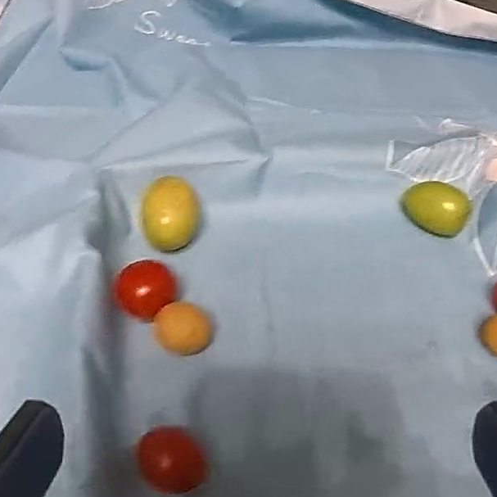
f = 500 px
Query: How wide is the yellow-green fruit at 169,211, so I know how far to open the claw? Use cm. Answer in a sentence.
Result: To grasp the yellow-green fruit at 169,211, the gripper must open about 3.4 cm.
